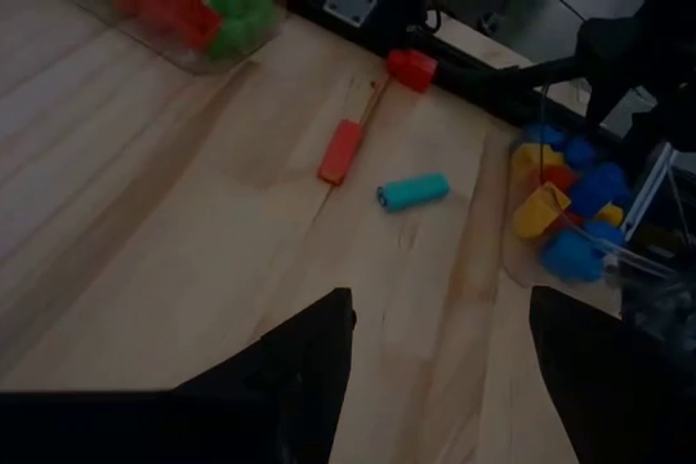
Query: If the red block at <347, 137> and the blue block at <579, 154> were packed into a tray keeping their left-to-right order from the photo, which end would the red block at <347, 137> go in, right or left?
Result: left
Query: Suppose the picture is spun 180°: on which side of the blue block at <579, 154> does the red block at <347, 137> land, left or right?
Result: right
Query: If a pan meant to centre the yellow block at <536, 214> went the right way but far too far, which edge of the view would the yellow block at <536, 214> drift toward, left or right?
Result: left
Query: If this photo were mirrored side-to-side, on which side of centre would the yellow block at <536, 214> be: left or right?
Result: left
